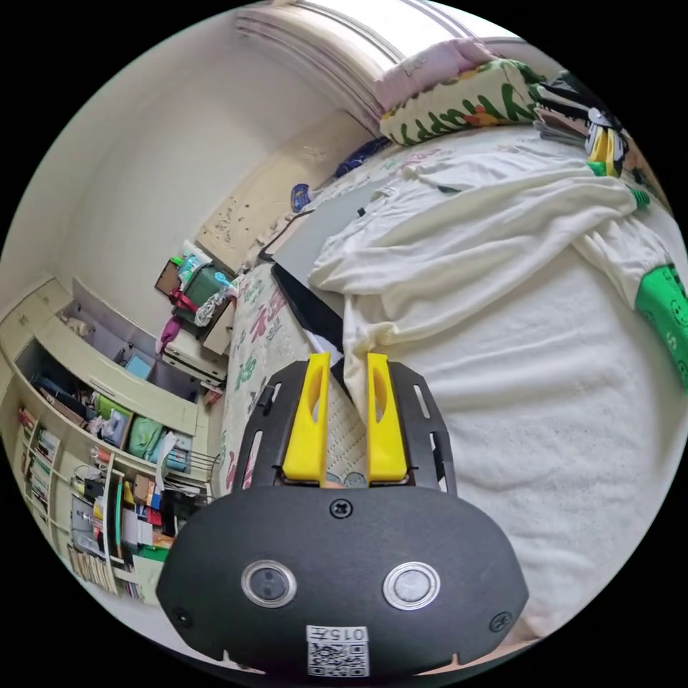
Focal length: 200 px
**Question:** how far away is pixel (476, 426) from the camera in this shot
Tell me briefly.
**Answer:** Looking through the camera, pixel (476, 426) is about 4.8 inches away.

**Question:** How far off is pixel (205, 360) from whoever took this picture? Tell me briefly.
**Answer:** The z-distance from the camera to pixel (205, 360) is 75.1 inches.

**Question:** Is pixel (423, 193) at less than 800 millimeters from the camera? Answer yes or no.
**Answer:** yes

